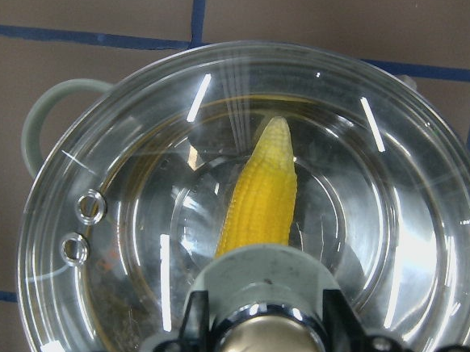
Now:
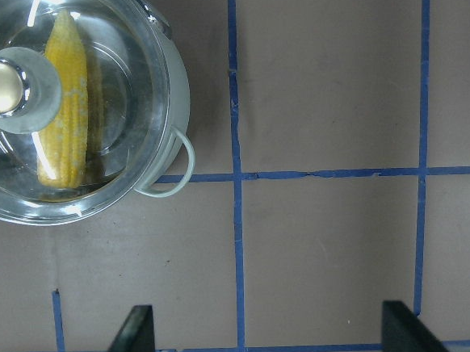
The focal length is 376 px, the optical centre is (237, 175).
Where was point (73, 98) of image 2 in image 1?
hidden
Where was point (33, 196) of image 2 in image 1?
out of view
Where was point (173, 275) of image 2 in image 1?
out of view
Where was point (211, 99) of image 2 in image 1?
hidden
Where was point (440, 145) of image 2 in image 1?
out of view
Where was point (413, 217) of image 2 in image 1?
out of view
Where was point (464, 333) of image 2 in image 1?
out of view
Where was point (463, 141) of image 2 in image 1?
out of view
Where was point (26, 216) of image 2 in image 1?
out of view
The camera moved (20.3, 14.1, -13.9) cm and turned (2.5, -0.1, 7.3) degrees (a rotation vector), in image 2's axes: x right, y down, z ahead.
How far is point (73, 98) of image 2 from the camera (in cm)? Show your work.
Same point in image 1: hidden, so can't triangulate
Estimated depth ~ 38.8 cm
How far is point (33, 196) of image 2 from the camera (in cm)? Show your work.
Same point in image 1: out of view, so can't triangulate
Estimated depth ~ 37.2 cm
